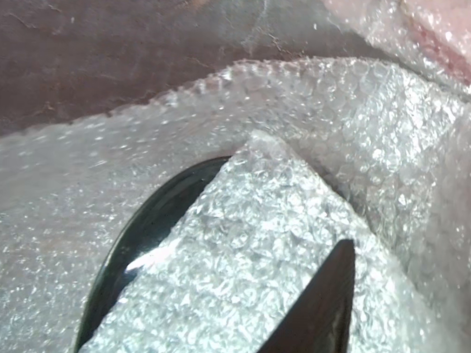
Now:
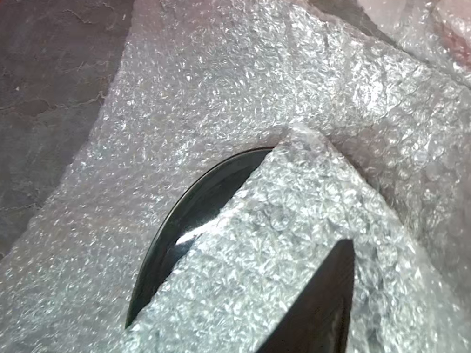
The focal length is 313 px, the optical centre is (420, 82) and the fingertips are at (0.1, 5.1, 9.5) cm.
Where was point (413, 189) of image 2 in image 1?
[386, 195]
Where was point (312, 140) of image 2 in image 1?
[273, 147]
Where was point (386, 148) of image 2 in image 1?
[357, 152]
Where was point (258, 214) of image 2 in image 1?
[213, 231]
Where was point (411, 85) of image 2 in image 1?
[380, 84]
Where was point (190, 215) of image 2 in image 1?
[143, 234]
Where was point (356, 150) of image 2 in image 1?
[326, 156]
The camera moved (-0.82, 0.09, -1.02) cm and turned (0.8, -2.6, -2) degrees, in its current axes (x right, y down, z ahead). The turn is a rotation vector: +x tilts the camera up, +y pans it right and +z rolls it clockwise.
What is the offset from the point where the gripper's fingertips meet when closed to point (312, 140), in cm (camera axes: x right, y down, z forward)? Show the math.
Match in image 1: (273, 147)
Lens distortion: small
Without the rotation = (273, 147) rotated by (-0.8, 2.6, 2) degrees = (287, 145)
Parallax in x = 287 - 312 = -25 px
Pixels from centre = 287 - 420 = -133 px
Depth = (focal length * move right - pixels from centre * move ahead) / parallax = (313 * (-0.82) - (-133) * (-1.02)) / (-25) = (-256.66 - 135.66) / (-25) = -392.32 / (-25) = 15.7 cm
Right of the camera: about -5.4 cm
Down from the camera: about 2.7 cm
From the fingertips = (right, down, depth) - fingertips = (-5.4, 2.7, 15.7) - (0.1, 5.1, 9.5) = (-5.5, -2.4, 6.2) cm
Would closing now pinch that exact spot? no
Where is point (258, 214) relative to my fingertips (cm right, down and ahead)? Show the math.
Match in image 1: (213, 231)
Lens distortion: small
Without the rotation = (213, 231) rotated by (-0.8, 2.6, 2) degrees = (227, 225)
Parallax in x = 227 - 258 = -31 px
Pixels from centre = 227 - 420 = -193 px
Depth = (focal length * move right - pixels from centre * move ahead) / parallax = (313 * (-0.82) - (-193) * (-1.02)) / (-31) = (-256.66 - 196.86) / (-31) = -453.52 / (-31) = 14.6 cm
Right of the camera: about -7.6 cm
Down from the camera: about 5.8 cm
From the fingertips = (right, down, depth) - fingertips = (-7.6, 5.8, 14.6) - (0.1, 5.1, 9.5) = (-7.7, 0.7, 5.1) cm
Would closing now pinch that exact spot? no
